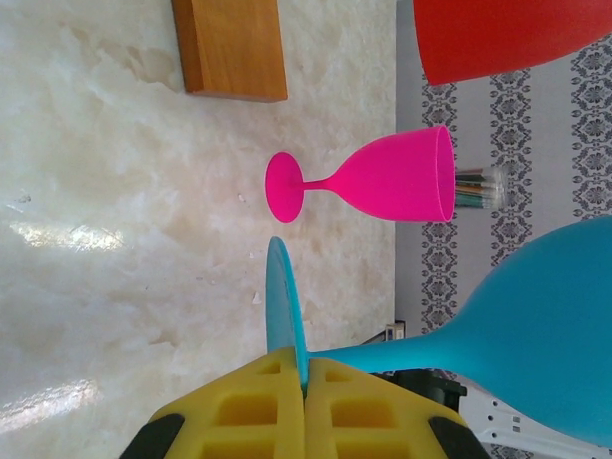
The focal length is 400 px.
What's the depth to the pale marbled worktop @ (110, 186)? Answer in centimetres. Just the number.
24.3
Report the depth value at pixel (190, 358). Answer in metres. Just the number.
0.300
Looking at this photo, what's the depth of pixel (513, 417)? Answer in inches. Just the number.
17.9
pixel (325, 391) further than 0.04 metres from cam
Yes
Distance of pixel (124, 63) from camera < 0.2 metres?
No
